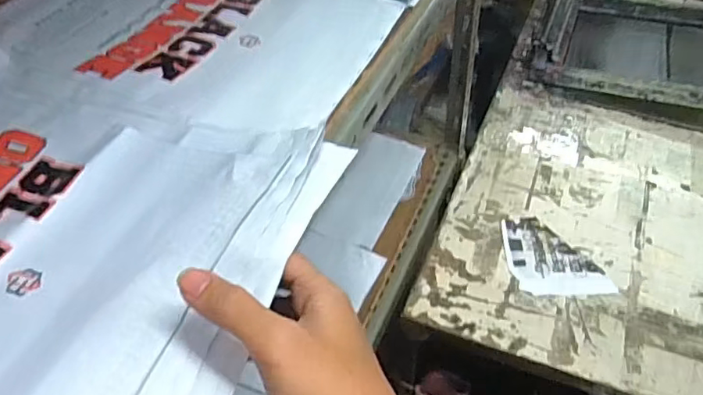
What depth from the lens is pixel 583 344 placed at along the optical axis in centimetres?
78.1

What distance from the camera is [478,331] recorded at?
0.81 metres

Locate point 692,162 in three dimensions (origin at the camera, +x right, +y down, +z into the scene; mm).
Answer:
(707, -72, 1042)

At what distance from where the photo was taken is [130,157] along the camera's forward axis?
410 millimetres

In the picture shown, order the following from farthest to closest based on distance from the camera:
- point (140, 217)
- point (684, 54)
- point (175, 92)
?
point (684, 54) > point (175, 92) > point (140, 217)

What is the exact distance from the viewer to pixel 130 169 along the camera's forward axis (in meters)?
0.40

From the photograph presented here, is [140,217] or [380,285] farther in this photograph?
[380,285]

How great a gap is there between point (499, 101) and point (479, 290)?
0.50 meters

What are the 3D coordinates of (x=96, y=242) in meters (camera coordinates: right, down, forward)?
(-0.154, 0.027, 0.364)

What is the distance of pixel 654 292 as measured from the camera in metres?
0.83

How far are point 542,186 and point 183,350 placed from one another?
2.782 feet

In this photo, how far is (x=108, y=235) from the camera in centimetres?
36.6

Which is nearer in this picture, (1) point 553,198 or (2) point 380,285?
(2) point 380,285

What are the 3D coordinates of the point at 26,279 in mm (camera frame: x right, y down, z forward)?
(-185, 48, 350)

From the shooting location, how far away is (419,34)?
0.59 meters

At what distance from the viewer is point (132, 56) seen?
52.2 cm

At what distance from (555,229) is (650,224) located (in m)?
0.18

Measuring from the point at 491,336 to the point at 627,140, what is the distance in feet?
1.88

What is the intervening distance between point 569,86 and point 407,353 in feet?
2.29

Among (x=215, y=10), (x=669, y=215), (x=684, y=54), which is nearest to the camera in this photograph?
(x=215, y=10)

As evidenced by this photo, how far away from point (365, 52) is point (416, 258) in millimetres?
445

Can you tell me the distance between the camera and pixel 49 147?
0.42 metres

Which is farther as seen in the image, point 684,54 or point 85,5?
point 684,54
